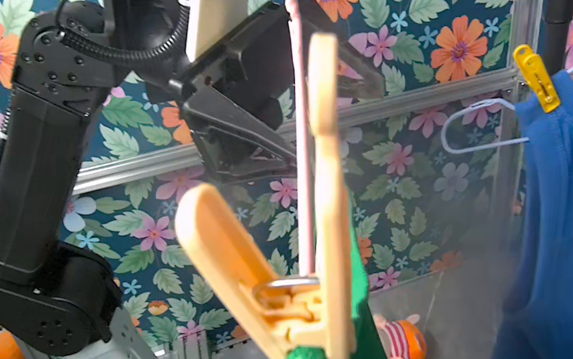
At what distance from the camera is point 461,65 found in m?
0.83

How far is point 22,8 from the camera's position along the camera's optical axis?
0.63 meters

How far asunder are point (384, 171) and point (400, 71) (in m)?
0.19

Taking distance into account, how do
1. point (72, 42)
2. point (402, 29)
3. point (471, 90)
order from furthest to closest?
point (471, 90) → point (402, 29) → point (72, 42)

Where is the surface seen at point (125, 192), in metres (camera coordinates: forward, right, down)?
(0.764, -0.280, 0.024)

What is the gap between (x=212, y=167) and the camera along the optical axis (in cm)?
29.4

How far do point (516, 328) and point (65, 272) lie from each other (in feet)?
1.56

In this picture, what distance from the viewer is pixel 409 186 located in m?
0.91

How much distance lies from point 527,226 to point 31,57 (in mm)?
437

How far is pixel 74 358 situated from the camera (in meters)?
0.45

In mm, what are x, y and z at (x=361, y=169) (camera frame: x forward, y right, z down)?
(862, 154, -17)

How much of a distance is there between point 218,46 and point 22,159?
0.20m

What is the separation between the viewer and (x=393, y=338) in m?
0.73

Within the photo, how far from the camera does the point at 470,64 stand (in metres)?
0.83

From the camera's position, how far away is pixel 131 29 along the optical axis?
34.5 centimetres

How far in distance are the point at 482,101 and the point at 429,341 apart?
44.5 centimetres

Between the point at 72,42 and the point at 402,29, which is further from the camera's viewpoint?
the point at 402,29

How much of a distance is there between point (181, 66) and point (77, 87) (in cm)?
10.9

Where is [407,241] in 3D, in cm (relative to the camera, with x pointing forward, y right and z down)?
(96.1, 27.9, 13.5)

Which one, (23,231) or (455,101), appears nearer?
(23,231)

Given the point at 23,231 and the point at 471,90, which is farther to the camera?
the point at 471,90

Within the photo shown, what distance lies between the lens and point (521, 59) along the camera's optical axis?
1.075 ft

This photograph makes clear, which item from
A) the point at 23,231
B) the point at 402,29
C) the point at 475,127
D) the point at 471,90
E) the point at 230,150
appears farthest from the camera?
the point at 475,127
